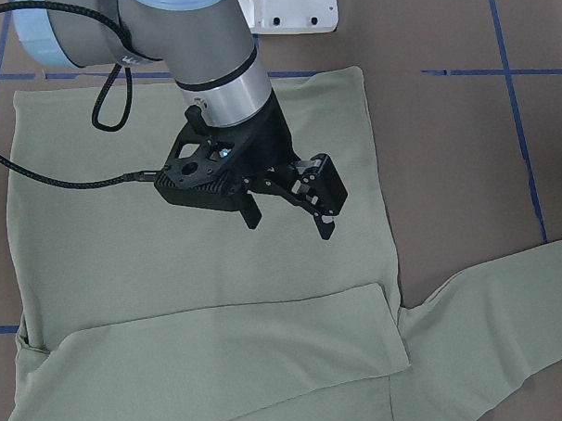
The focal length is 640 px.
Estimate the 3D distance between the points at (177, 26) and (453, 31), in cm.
69.9
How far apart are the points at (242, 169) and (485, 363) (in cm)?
43.5
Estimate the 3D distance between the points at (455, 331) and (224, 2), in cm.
53.2
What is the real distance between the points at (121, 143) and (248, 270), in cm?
27.5
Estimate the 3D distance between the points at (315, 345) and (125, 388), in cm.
24.1
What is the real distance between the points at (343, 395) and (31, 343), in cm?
39.1
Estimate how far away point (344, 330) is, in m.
0.82
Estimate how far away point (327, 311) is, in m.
0.83
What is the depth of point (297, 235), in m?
0.89
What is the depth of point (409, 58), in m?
1.02
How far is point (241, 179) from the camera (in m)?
0.63
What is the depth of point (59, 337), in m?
0.81
